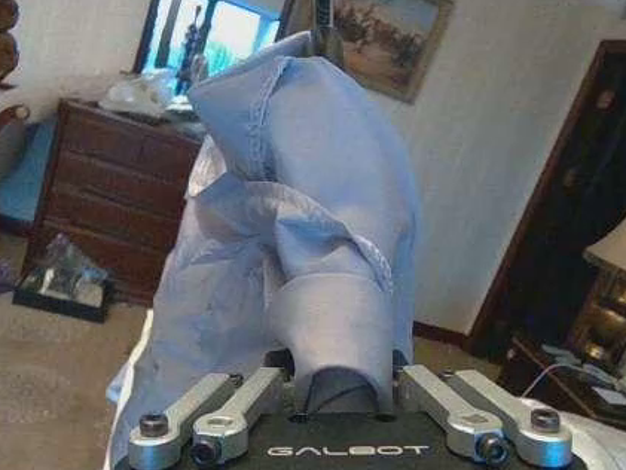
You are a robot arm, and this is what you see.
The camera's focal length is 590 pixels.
- How far does the point at [571, 287] lie from the point of view of this shot? Report lengths in m. Number only.
= 3.55
- Tell me how far into the scene the point at [595, 81] sits, measured from the camera. Report lengths in m. Number only.
= 3.45
- Depth to the point at [518, 14], please. Report lengths in m. Number only.
= 3.37
- How far is the point at [30, 204] from where the picture was taken? Report lengths in m. Number only.
= 3.16
- Is the distance from the camera to the point at [481, 15] greater than the distance to the point at [137, 216]? Write 1 for yes and 0 for no.
= 1
